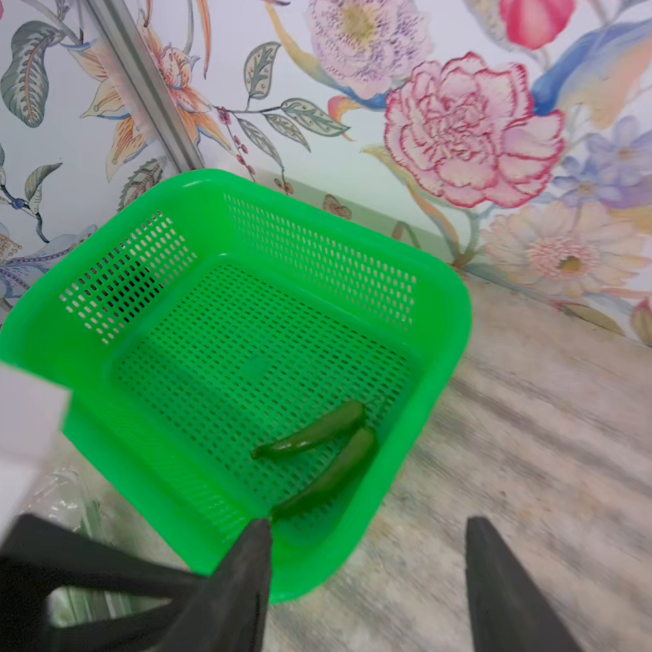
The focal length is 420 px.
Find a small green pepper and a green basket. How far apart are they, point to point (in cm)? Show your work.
Small green pepper: pixel (341, 421), depth: about 36.7 cm
Green basket: pixel (233, 312), depth: about 47.9 cm
Gap across the image: about 15.7 cm
Depth gap = 47.9 - 36.7 = 11.2 cm
Total distance = sqrt(gap across the image^2 + depth gap^2) = sqrt(15.7^2 + 11.2^2) = 19.3 cm
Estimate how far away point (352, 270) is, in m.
0.414
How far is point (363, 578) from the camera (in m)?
0.320
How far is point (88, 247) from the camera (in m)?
0.434
